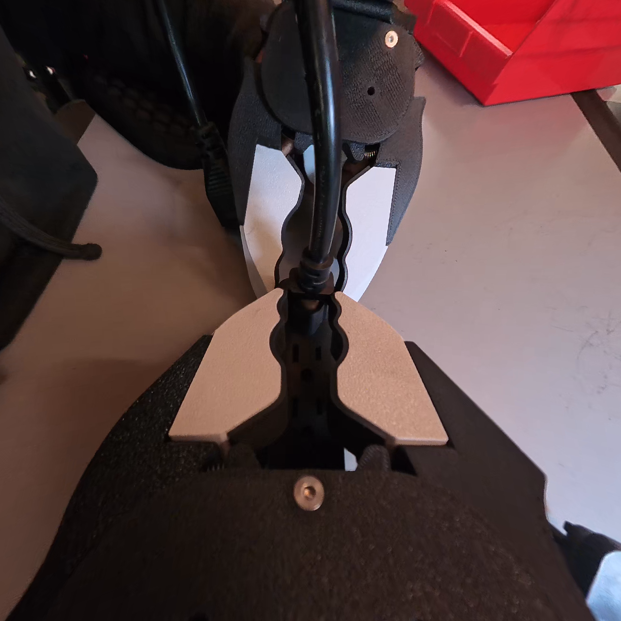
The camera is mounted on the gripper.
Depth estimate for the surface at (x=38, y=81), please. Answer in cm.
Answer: ~26.2 centimeters.
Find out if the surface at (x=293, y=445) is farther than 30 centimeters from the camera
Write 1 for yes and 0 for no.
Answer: 0
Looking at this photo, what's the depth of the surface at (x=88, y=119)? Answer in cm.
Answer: ~24.5 centimeters.
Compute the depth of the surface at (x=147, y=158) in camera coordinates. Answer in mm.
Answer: ~231 millimeters.
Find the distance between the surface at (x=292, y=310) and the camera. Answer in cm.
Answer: ~14.0 centimeters.
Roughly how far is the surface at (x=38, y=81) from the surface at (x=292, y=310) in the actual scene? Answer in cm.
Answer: ~37.1 centimeters.
